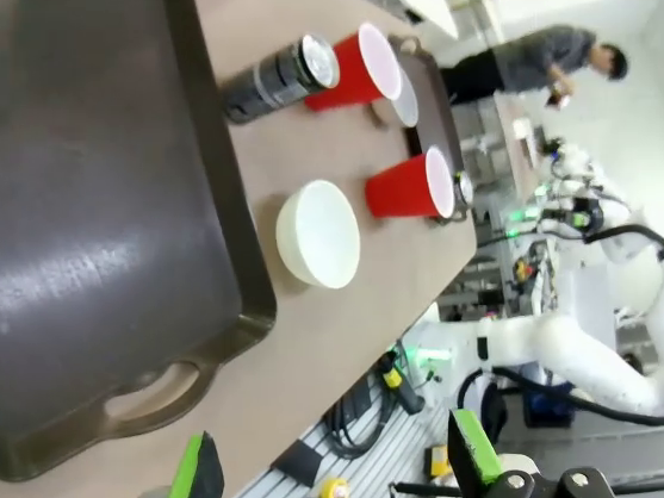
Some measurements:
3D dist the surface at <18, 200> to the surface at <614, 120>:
611.7 cm
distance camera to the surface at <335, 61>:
40.1 cm
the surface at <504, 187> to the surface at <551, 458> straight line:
257.6 cm
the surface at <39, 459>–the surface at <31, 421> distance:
2.7 cm
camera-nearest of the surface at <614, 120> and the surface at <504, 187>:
the surface at <504, 187>
